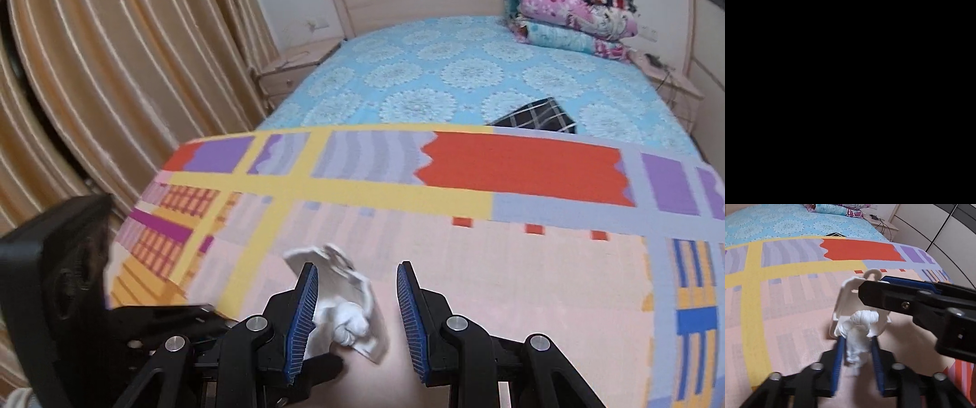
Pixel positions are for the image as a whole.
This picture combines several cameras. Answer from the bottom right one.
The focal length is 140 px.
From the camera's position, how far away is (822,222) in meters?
0.923

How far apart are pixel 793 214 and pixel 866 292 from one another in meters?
1.211

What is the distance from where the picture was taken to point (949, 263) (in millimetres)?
1290

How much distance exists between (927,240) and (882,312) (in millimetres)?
1884

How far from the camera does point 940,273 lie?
0.329m

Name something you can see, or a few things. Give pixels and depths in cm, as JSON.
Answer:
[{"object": "crumpled white tissue", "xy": [858, 345], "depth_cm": 11.7}, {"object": "wardrobe", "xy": [954, 208], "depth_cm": 98.2}, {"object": "small white plastic dustpan-like holder", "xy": [845, 298], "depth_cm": 11.3}, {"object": "colourful blanket", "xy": [740, 309], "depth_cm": 11.3}]

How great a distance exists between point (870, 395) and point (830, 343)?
0.211 feet

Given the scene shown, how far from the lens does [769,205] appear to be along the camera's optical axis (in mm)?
982

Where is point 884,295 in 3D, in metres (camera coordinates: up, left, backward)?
(0.006, -0.021, -0.084)

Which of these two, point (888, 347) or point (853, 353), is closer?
point (853, 353)

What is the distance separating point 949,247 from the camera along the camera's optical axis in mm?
1232

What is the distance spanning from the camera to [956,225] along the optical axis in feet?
3.473

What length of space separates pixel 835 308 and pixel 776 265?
0.117 m

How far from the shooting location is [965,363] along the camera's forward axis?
168 millimetres

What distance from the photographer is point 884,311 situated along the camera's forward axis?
0.122 metres

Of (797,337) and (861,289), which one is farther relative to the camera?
(797,337)

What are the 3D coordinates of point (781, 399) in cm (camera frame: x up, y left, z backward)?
(-5.0, 3.8, -5.5)

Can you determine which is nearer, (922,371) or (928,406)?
(928,406)
